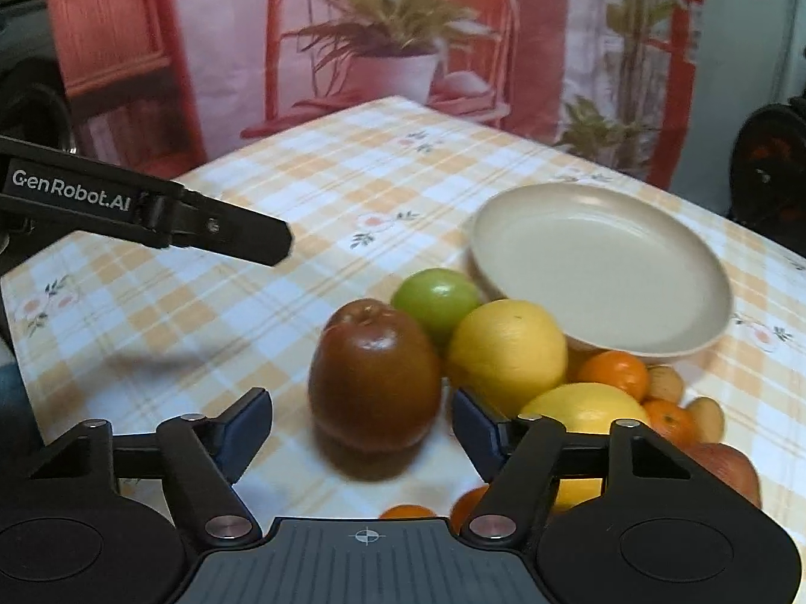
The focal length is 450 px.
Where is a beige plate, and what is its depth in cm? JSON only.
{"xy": [624, 278], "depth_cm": 28.0}
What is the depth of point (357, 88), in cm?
66.2
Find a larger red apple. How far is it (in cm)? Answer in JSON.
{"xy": [377, 373], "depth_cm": 17.2}
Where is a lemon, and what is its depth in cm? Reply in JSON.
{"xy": [507, 348], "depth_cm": 18.3}
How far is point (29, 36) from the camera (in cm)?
72.3
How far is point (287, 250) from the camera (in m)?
0.177
